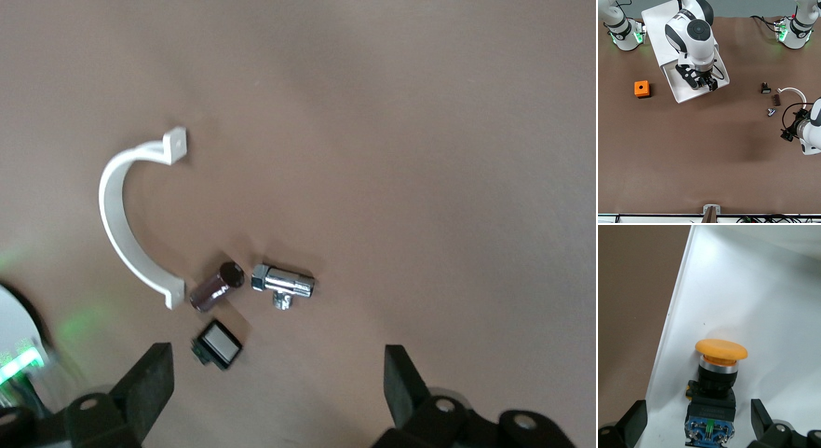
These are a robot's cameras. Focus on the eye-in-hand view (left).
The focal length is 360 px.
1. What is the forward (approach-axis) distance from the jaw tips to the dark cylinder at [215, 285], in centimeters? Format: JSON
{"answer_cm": 19.6}
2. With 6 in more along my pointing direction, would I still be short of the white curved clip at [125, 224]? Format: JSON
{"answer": true}
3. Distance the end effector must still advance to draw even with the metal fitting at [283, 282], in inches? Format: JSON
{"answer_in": 6.9}
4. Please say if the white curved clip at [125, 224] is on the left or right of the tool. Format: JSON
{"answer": "left"}
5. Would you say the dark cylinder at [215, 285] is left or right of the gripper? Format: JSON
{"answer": "left"}
